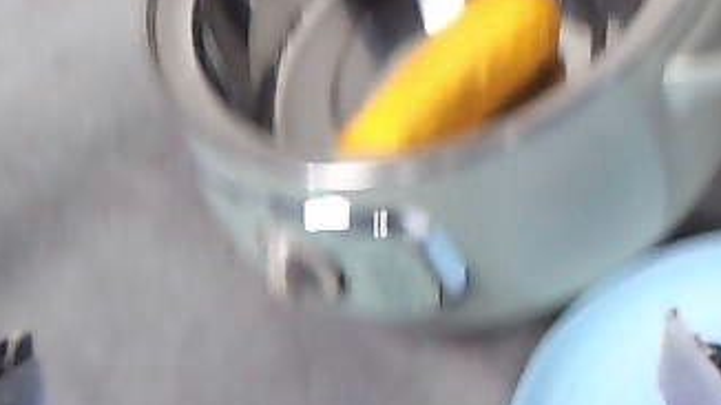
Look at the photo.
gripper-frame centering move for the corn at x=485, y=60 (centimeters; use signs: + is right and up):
5.5, -3.8
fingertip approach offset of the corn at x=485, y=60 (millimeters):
294
